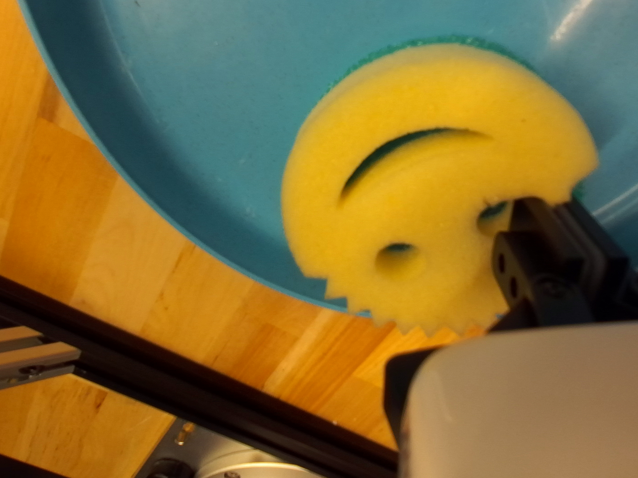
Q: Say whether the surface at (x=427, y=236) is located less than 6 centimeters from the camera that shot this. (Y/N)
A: N.
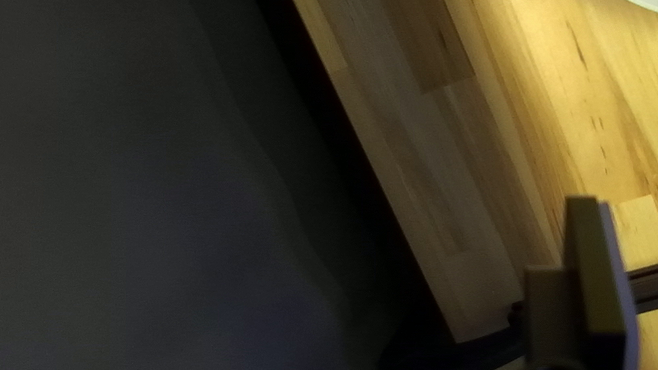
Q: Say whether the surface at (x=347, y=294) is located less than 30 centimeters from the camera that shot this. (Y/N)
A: N.
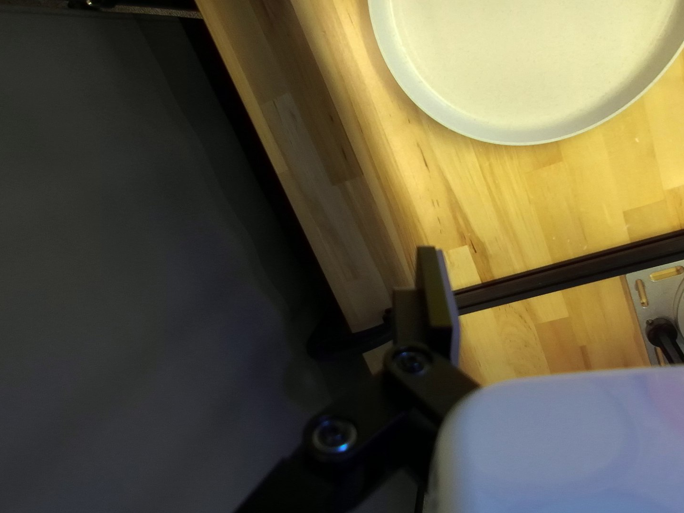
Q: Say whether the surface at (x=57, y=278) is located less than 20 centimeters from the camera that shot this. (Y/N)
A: N.
